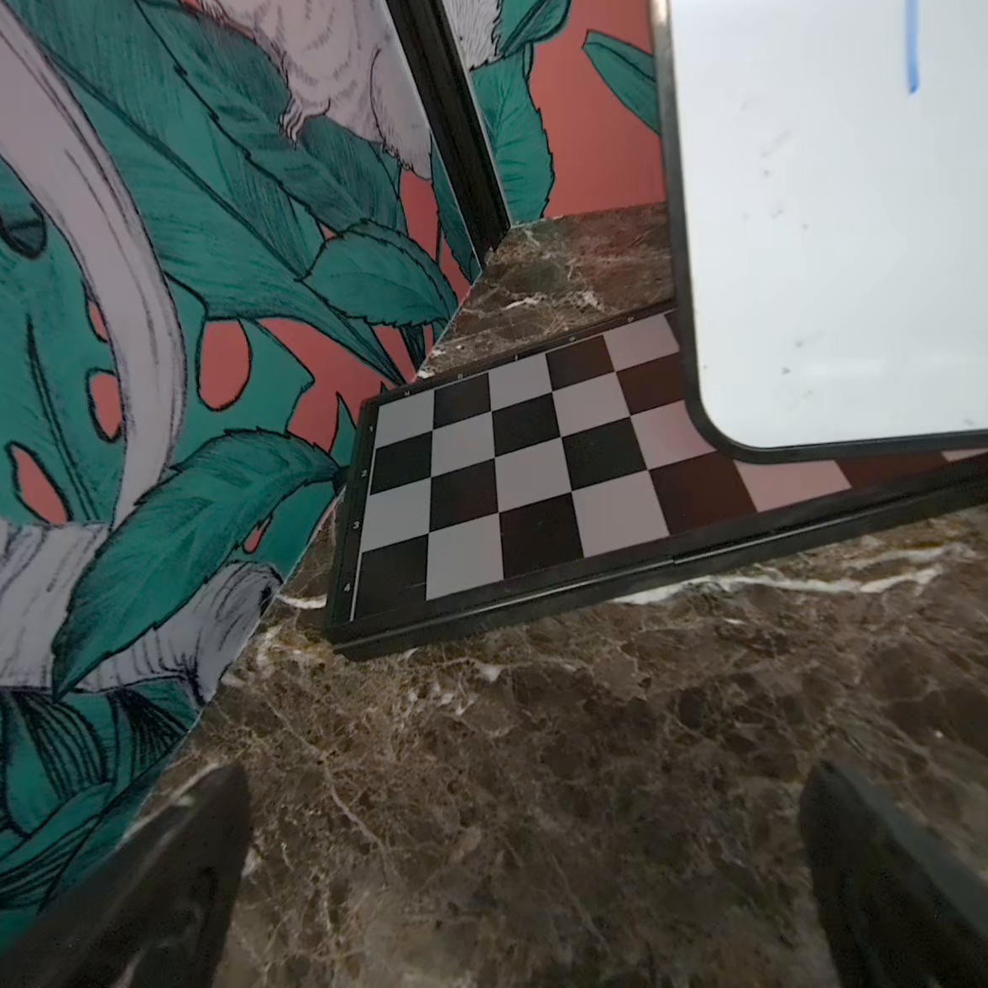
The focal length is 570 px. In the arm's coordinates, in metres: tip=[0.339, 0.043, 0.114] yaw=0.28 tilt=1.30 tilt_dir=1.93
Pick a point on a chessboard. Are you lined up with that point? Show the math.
Chessboard: at (510, 478)
Where the gripper would land if it went straight down: (621, 921)
Gap right in the picture ≈ -0.023 m
Gap up in the picture ≈ 0.142 m
Picture right, in the arm's axes = (cos(yaw), sin(yaw)) = (cos(0.28), sin(0.28)) = (0.961, 0.276)
Picture up, in the arm's axes = (-sin(yaw), cos(yaw)) = (-0.276, 0.961)
Move = gap right × picture right + gap up × picture up = -0.023 × (0.961, 0.276) + 0.142 × (-0.276, 0.961) = (-0.061, 0.130) m
Target = tip + move = (0.339, 0.043) + (-0.061, 0.130) = (0.278, 0.173) m
Length of the move = √((-0.061)² + 0.130²) = 0.144 m
Lined up (within 0.02 m)? 0.144 ≥ 0.02, so no
